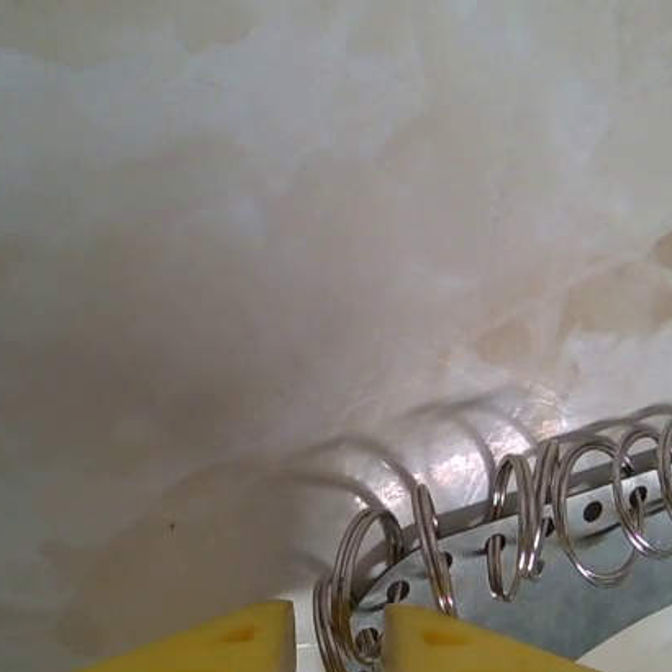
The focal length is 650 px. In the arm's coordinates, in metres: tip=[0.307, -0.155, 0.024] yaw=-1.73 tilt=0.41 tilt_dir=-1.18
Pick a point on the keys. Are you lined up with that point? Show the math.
Keys: at (526, 528)
Going straight down, the gripper lands at: (315, 594)
Offset right in the picture ≈ 0.038 m
Offset up in the picture ≈ 0.006 m
Picture right, in the arm's axes = (cos(yaw), sin(yaw)) = (cos(-1.73), sin(-1.73)) = (-0.159, -0.987)
Picture up, in the arm's axes = (-sin(yaw), cos(yaw)) = (0.987, -0.159)
Move = offset right × picture right + offset up × picture up = 0.038 × (-0.159, -0.987) + 0.006 × (0.987, -0.159) = (0.000, -0.038) m
Target = tip + move = (0.307, -0.155) + (0.000, -0.038) = (0.307, -0.193) m
Length of the move = √(0.000² + (-0.038)²) = 0.038 m
Lined up (within 0.02 m)? 0.038 ≥ 0.02, so no
